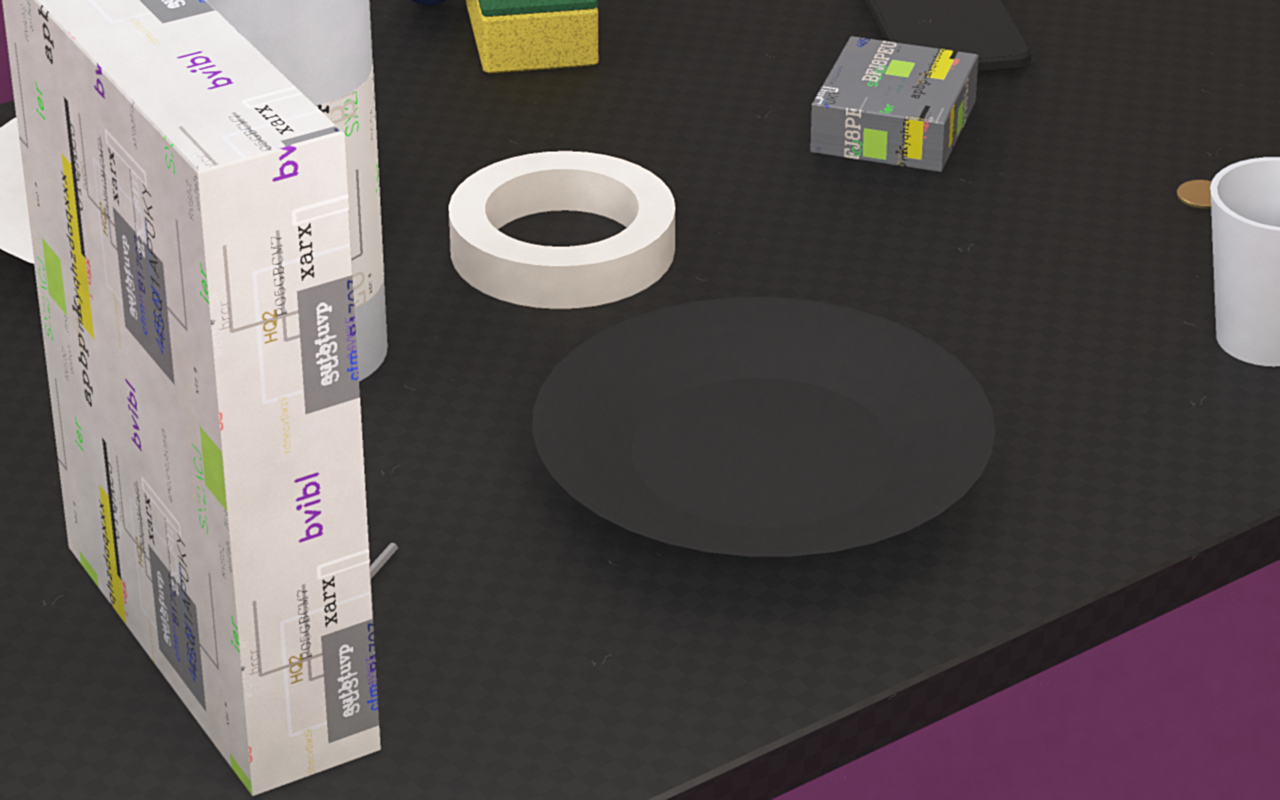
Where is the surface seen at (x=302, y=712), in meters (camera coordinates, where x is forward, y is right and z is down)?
(1.274, -0.131, 0.121)

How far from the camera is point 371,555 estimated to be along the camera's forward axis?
141.5cm

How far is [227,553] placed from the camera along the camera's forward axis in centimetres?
122.1

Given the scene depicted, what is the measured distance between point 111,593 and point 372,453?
15.3 cm

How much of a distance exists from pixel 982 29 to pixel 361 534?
681 millimetres

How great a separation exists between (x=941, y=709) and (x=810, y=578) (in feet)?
0.273

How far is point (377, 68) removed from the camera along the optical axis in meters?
1.785

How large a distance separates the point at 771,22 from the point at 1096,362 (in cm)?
37.5

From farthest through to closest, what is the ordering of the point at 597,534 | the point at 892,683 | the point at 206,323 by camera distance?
1. the point at 597,534
2. the point at 892,683
3. the point at 206,323

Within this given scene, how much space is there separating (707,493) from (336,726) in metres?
0.234

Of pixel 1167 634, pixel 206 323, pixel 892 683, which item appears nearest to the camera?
pixel 206 323

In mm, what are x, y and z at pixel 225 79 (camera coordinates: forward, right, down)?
(1182, -149, -115)

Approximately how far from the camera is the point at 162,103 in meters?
1.167

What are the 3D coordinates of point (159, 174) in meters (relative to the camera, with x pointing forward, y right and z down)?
(1.164, -0.170, -0.080)

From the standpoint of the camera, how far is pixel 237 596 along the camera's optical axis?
122.9 centimetres

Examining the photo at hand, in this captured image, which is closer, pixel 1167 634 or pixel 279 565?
pixel 279 565

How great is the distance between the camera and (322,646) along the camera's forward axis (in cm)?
126.3

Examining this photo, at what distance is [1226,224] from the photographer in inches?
59.19

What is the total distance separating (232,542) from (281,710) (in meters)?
0.087

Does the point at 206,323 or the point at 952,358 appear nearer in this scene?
the point at 206,323

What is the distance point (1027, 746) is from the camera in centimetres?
236.0

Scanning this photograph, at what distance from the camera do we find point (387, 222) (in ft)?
5.409

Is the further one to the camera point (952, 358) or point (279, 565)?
point (952, 358)
